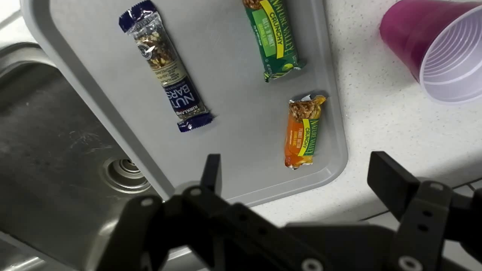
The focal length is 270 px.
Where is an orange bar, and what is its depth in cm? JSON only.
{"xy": [303, 131], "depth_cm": 38.1}
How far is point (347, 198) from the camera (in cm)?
51.4
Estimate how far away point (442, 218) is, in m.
0.087
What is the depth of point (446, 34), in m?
0.305
